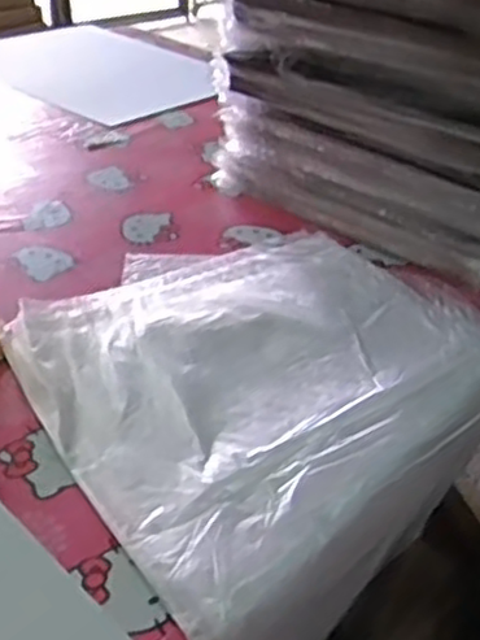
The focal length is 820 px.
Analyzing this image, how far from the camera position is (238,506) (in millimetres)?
665

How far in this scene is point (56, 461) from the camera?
70.3 centimetres

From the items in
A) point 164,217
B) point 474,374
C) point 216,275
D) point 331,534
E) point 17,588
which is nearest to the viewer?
point 17,588

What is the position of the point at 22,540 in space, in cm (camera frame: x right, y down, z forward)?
(-14.4, 14.7, 56.3)

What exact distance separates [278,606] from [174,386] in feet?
0.796

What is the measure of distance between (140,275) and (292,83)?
0.301 metres

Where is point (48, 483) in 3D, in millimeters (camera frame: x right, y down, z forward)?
(-155, 133, 685)

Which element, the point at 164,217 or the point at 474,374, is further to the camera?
the point at 164,217

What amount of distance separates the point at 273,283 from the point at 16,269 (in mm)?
294

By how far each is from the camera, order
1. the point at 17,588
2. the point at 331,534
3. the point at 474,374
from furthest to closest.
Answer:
the point at 474,374 > the point at 331,534 > the point at 17,588

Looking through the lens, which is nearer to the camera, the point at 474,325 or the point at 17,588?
the point at 17,588

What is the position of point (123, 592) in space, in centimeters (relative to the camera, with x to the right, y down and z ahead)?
(-8.3, 19.6, 59.9)

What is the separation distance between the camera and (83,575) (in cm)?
61.2

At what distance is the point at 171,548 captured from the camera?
62.8 centimetres

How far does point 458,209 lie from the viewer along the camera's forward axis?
92.4 cm

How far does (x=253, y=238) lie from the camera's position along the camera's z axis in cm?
105.0

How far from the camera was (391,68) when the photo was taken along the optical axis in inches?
36.07

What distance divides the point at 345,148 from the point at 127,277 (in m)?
0.307

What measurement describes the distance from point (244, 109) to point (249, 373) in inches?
17.36

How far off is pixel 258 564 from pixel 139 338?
29.8 centimetres

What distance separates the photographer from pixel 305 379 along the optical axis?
804mm

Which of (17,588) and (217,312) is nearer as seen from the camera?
(17,588)

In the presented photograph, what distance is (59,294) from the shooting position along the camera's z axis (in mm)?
945
